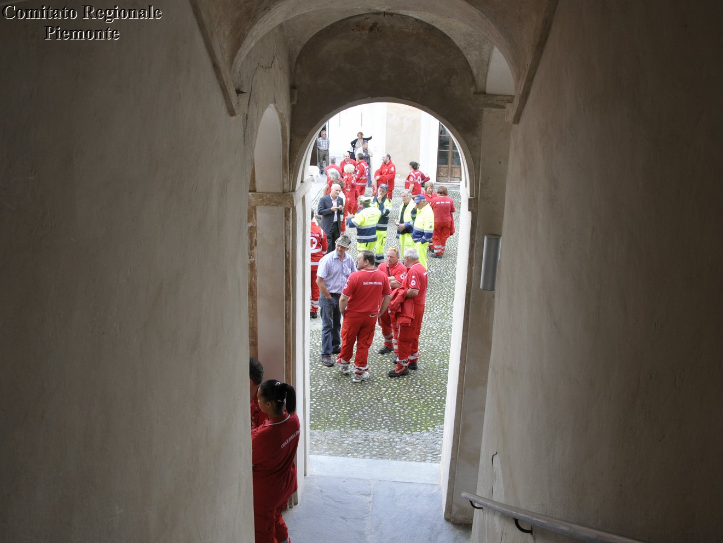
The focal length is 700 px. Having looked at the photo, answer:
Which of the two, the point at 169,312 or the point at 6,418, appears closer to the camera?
the point at 6,418

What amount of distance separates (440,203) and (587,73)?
38.3 ft

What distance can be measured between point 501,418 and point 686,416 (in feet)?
7.30

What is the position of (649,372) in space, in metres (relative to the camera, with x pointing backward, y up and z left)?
(-1.62, -0.24, -0.68)

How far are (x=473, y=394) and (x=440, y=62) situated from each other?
8.98 ft

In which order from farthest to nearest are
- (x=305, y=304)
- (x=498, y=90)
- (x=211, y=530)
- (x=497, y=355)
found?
(x=305, y=304) → (x=498, y=90) → (x=497, y=355) → (x=211, y=530)

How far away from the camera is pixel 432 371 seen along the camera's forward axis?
8.95m

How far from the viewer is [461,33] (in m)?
5.35

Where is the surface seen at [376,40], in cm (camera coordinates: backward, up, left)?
(-558, 184, -12)

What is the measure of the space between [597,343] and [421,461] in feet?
17.2

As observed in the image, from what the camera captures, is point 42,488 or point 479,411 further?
point 479,411

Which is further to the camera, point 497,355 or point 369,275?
point 369,275

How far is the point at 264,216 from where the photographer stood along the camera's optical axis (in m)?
5.81

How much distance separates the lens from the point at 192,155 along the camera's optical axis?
2775mm

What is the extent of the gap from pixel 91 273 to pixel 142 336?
47cm

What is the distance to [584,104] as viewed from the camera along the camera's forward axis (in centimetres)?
225

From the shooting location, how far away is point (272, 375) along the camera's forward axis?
20.4ft

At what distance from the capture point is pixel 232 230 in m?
3.68

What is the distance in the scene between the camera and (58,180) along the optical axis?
164 centimetres

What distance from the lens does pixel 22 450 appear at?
4.95ft

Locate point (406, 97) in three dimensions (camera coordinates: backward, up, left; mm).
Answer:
(-5632, 1402, -364)

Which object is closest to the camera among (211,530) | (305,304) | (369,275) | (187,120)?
(187,120)

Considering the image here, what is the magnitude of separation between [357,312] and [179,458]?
5.67m
